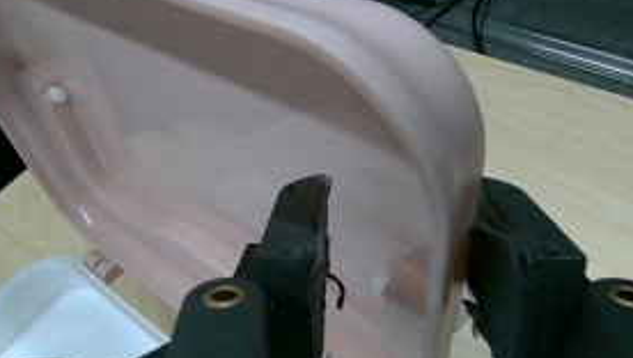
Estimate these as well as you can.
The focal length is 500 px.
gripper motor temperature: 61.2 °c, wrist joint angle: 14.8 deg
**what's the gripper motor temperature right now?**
61.2 °c

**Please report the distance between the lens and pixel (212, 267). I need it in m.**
Close to 0.226 m.

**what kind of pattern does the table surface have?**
light wood grain

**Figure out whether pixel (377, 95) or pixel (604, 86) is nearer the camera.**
Pixel (377, 95), by the look of it.

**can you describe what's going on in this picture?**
a gripper has its two fingers on either side of the edge of a big pink plastic piece with rounded corners, which looks like a lid. part of a white container sits on the table at the lower left, and some cables are visible in the background at the top.

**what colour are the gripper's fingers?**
black

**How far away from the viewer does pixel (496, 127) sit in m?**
That's 0.407 m.

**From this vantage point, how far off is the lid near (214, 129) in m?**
It's about 0.181 m away.

